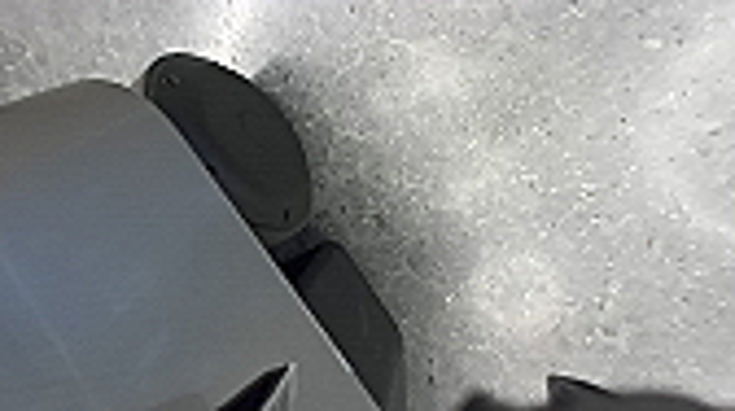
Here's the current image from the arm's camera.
Q: Depth to the spot at (496, 50), please.
A: It's about 27.0 centimeters away.
Q: Does the spot at (627, 207) appear closer to the camera than the spot at (194, 41) in this picture? True or false?
A: true
Q: how far between the spot at (194, 41) and the spot at (627, 207)
A: About 36.0 centimeters, straight-line.
Q: Depth to the spot at (395, 72), please.
A: Depth: 29.3 centimeters.
Q: What's the camera's distance to the spot at (518, 72)?
A: Somewhere near 27.1 centimeters.
Q: Judging from the image, how far is the spot at (457, 133) from the spot at (518, 72)?
A: I'd say 5.8 centimeters.
Q: Estimate the distance from the camera to the spot at (312, 67).
A: Its depth is about 30.9 centimeters.
